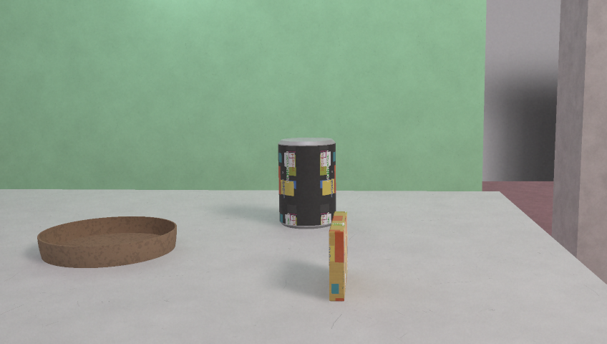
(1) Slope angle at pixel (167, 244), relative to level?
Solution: 82 deg
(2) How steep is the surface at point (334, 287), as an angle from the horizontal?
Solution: 90 deg
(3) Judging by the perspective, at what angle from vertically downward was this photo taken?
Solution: 82 deg
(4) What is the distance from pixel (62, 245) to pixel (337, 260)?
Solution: 12 inches
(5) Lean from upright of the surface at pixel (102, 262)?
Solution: 10 deg
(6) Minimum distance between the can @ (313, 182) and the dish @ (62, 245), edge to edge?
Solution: 6 inches
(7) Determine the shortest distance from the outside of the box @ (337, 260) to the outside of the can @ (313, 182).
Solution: 7 inches
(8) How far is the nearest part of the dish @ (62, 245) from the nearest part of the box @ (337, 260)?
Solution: 7 inches
